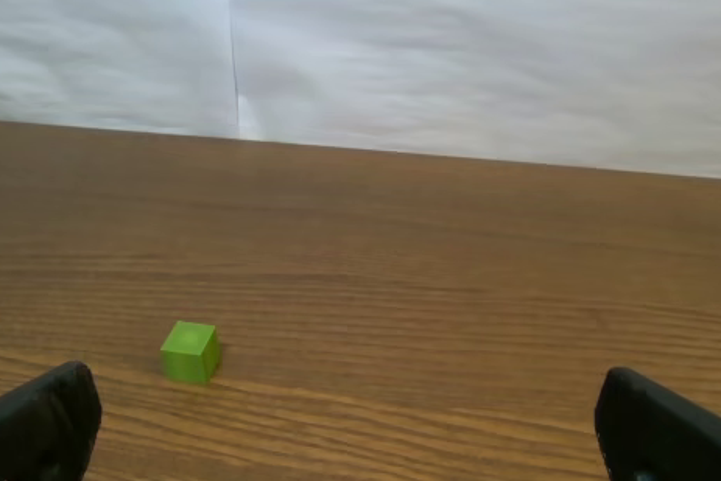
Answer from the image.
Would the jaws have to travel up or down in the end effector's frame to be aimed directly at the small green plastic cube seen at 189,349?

down

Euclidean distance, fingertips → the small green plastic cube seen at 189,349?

approx. 0.228 m

